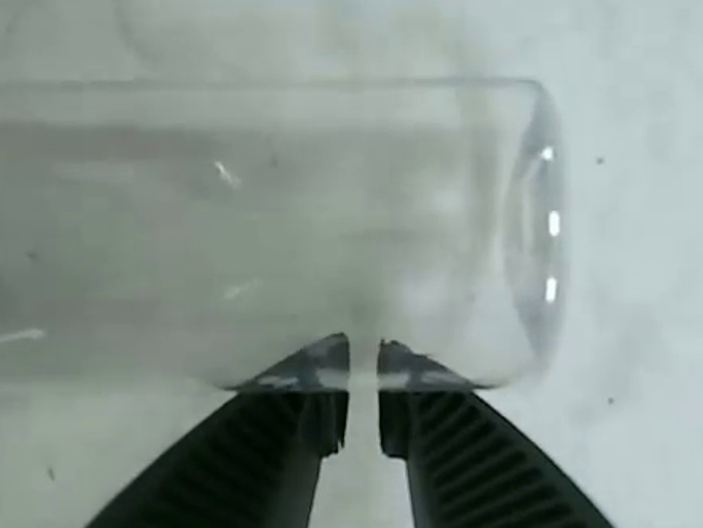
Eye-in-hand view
> For this image, determine the depth of the spot at column 216, row 141. Report lengths in centimeters.
12.1 centimeters.
> Could you tell me how far apart the spot at column 150, row 136 and the spot at column 394, row 101 really are? Report lengths in centimeters.
4.0 centimeters.
> In this picture, how far from the camera is the spot at column 560, row 10? Report lengths in centimeters.
11.3 centimeters.
> I'd like to know the distance between the spot at column 525, row 271 and the spot at column 216, row 141. Report lengths in centimeters.
5.7 centimeters.
> Determine the distance from the spot at column 268, row 130 to the spot at column 566, row 144. Report lengths in centimeters.
4.9 centimeters.
> How far is the spot at column 525, row 271 from me, looking through this camera? Report lengths in centimeters.
12.3 centimeters.
